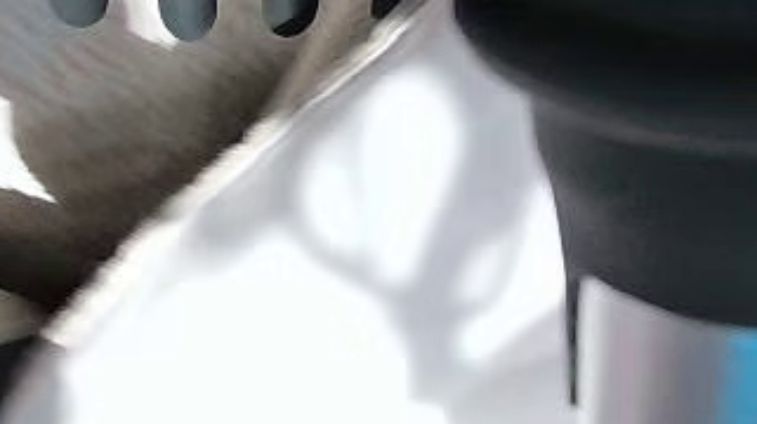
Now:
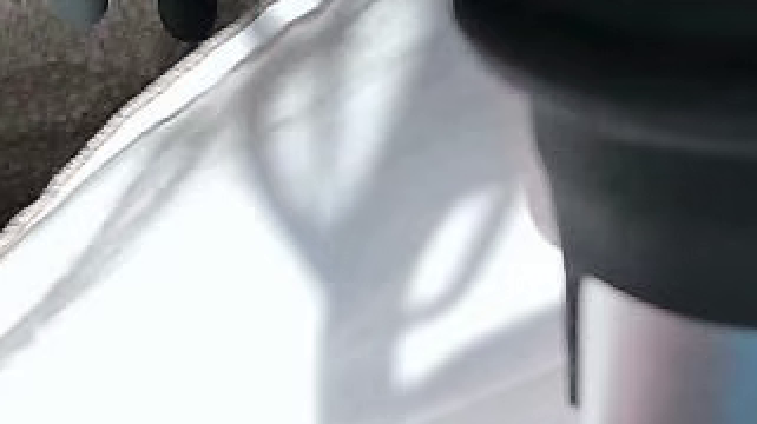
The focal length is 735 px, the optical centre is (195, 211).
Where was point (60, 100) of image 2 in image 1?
[129, 177]
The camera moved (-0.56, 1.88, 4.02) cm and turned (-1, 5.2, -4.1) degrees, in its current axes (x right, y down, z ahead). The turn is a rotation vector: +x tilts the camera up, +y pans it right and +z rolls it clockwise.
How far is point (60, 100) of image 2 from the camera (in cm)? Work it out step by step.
Match in image 1: (129, 177)
Lens distortion: small
With the camera's turn undone = (129, 177) rotated by (1, -5.2, 4.1) degrees = (64, 157)
Parallax in y = 157 - 100 = 57 px
Pixels from centre = 157 - 211 = -54 px
Depth = (focal length · move down - pixels from centre · move ahead) / parallax = (735 · 1.88 - (-54) · 4.02) / 57 = (1381.8 - (-217.08)) / 57 = 1598.88 / 57 = 28.1 cm
